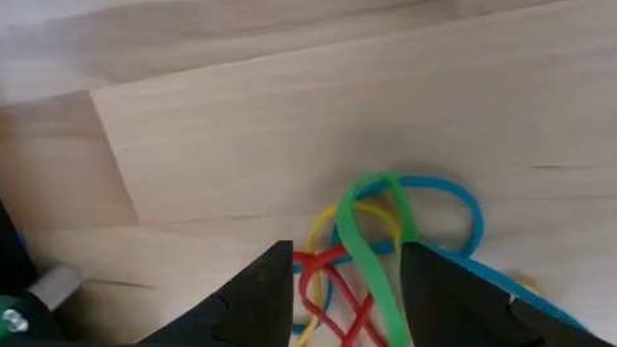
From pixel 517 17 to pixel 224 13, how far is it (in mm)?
70

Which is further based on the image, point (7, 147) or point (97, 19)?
point (7, 147)

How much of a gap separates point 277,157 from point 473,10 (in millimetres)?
62

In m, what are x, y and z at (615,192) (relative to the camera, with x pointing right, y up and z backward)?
(0.076, -0.005, -0.105)

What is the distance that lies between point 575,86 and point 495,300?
5.7 cm

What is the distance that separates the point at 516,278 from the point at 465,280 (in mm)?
50

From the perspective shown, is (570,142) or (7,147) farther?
(7,147)

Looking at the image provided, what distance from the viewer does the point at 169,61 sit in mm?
116

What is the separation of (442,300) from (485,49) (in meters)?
0.058

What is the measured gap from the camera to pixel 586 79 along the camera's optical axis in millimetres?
96

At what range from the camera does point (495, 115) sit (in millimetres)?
103

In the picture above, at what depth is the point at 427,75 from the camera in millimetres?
103

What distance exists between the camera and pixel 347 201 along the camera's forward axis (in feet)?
0.387

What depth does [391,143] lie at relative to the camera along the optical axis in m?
0.112

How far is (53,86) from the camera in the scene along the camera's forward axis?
5.02 inches

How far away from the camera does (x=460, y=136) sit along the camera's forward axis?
4.23 inches

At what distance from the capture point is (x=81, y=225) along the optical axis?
5.86 inches

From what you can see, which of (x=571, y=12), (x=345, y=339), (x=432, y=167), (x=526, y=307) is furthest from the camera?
(x=345, y=339)

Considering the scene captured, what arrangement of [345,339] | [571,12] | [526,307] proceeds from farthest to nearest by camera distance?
[345,339] → [571,12] → [526,307]

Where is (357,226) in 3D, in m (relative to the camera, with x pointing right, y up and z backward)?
(0.014, -0.016, -0.122)

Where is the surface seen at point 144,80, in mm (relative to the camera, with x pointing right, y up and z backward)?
(-48, 27, -120)

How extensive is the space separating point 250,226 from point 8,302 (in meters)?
0.093
